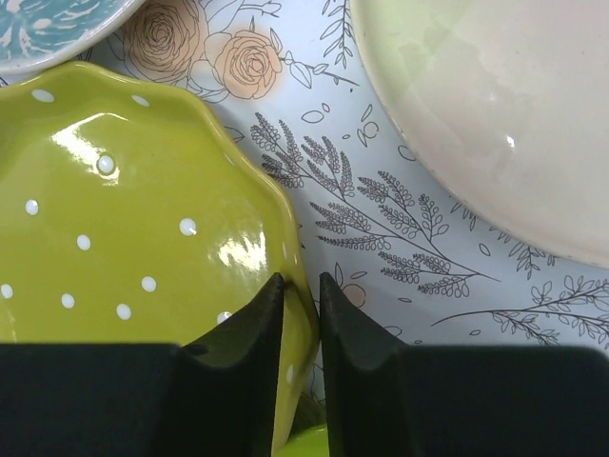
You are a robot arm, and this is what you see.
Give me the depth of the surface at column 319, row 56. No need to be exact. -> Around 14 centimeters.
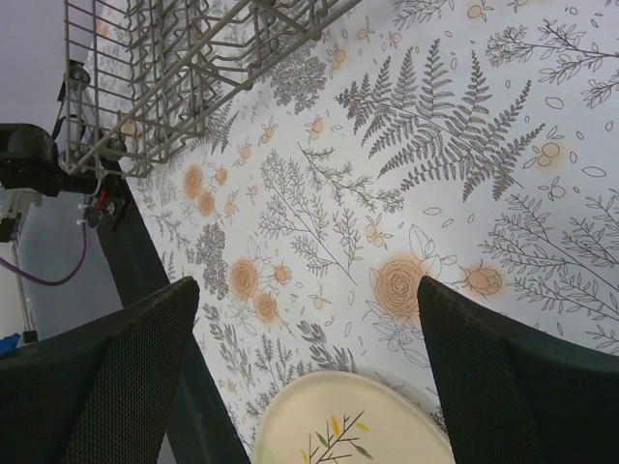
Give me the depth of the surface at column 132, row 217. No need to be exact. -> Around 55 centimeters.
